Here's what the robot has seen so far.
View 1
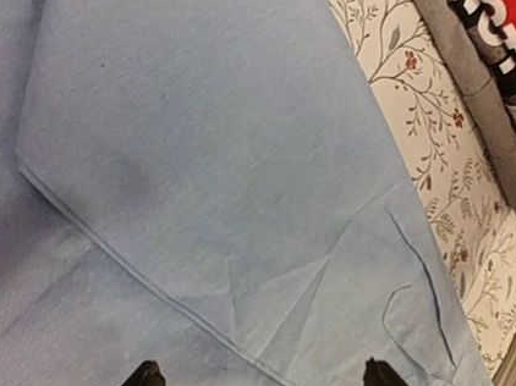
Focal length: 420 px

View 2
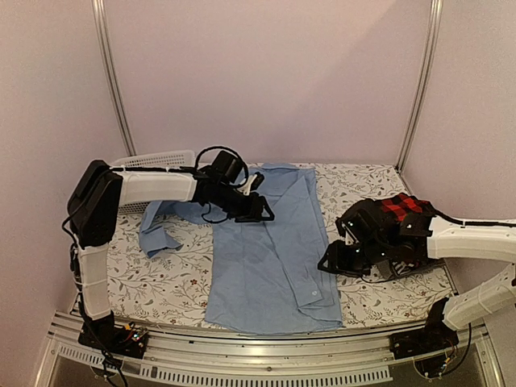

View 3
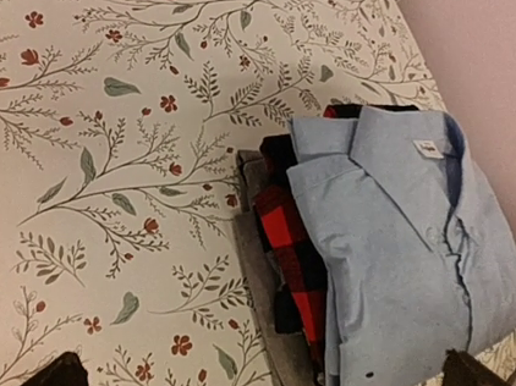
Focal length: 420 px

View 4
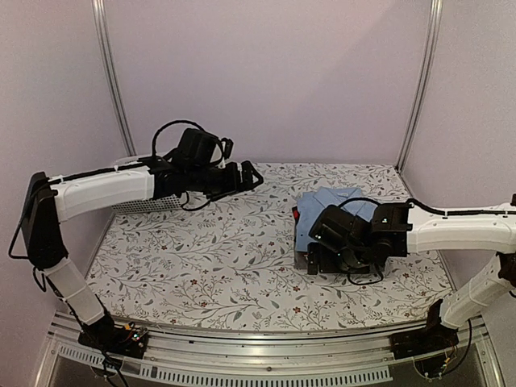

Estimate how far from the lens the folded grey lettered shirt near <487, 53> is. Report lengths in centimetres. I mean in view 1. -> 30.3
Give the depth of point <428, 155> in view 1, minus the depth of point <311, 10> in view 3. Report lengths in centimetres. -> -21.7
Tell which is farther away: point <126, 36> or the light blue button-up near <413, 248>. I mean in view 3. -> point <126, 36>
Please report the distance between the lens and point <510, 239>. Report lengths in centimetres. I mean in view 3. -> 37.8
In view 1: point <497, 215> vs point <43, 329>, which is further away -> point <497, 215>
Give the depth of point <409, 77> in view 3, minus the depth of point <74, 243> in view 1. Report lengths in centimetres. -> 44.6
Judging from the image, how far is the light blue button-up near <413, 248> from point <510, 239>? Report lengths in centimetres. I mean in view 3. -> 17.0
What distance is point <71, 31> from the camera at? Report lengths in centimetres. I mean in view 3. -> 31.7
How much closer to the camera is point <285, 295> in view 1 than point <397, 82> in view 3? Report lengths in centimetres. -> 36.8
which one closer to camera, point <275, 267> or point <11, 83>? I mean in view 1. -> point <11, 83>
